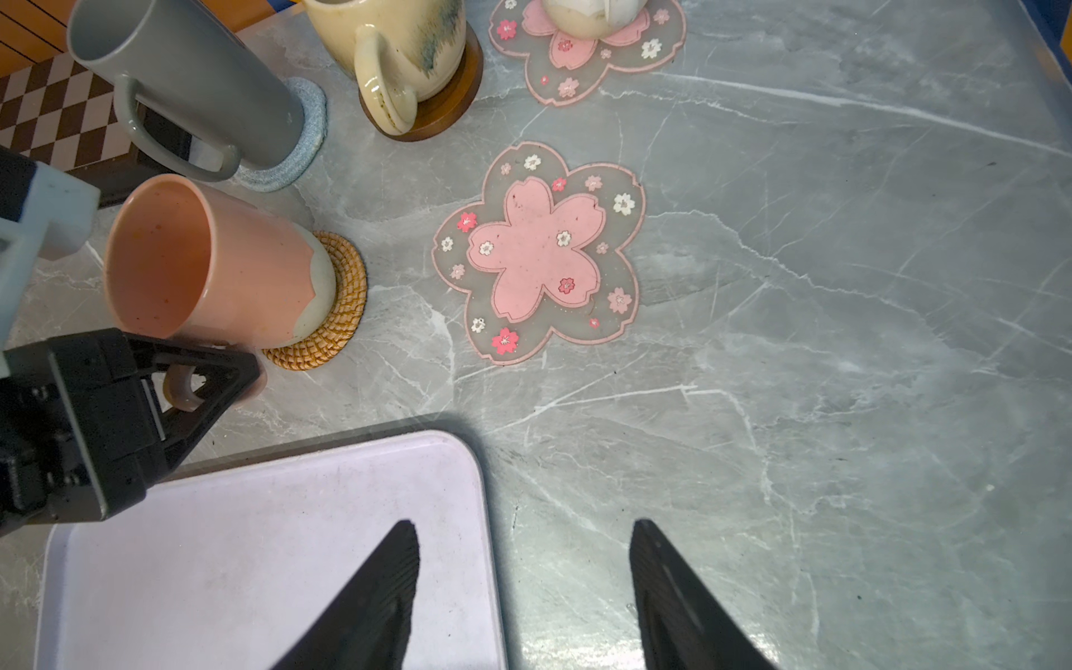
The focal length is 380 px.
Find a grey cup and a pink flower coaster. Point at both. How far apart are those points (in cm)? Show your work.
Grey cup: at (173, 59), depth: about 24.4 cm
Pink flower coaster: at (526, 249), depth: about 26.7 cm
Gap across the image: about 25.6 cm
Depth gap = 26.7 - 24.4 = 2.3 cm
Distance = sqrt(gap across the image^2 + depth gap^2) = sqrt(25.6^2 + 2.3^2) = 25.7 cm
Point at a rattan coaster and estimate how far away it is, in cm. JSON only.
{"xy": [307, 354], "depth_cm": 29.0}
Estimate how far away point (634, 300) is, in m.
0.24
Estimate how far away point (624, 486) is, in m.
0.23
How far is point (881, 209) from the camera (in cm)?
22.0
